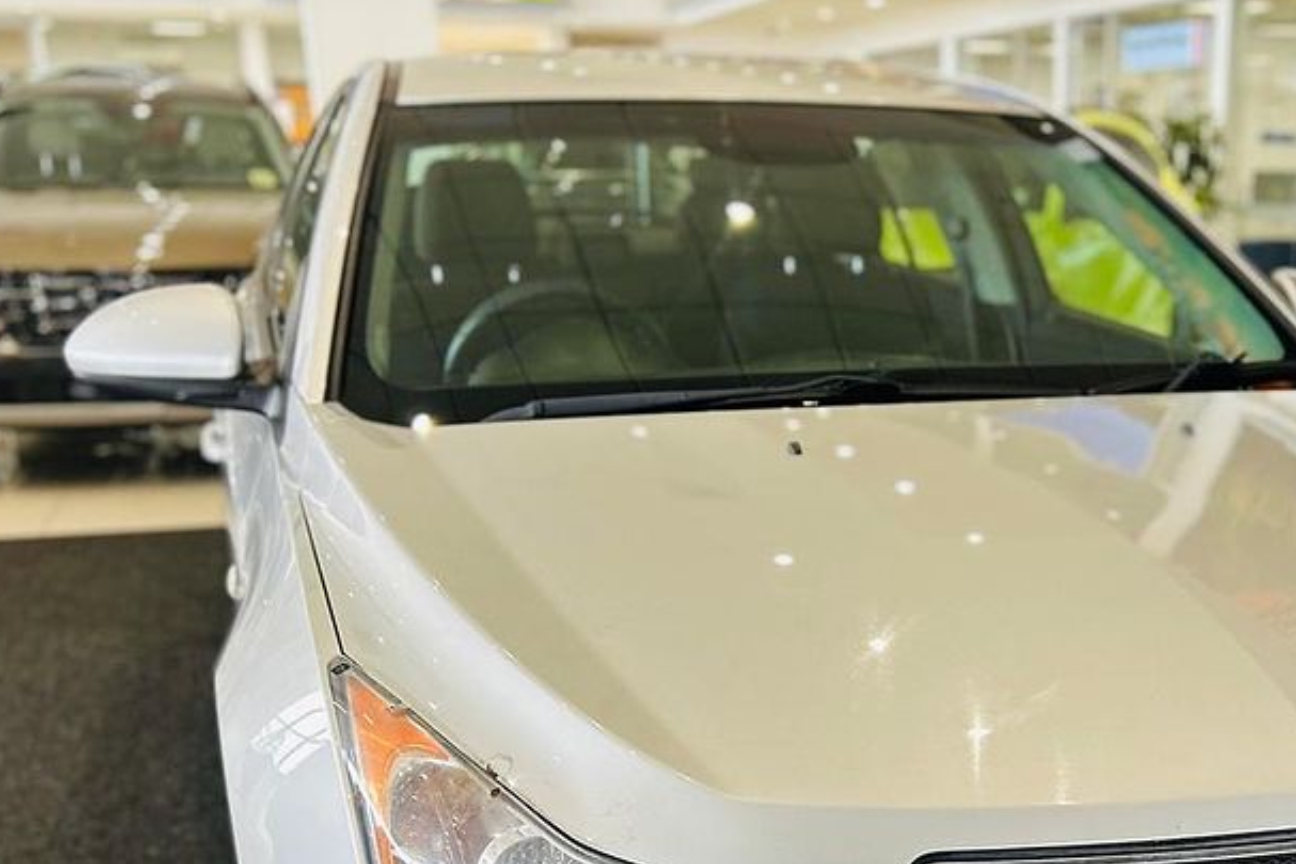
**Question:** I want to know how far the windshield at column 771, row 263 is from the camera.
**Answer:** About 363.1 cm

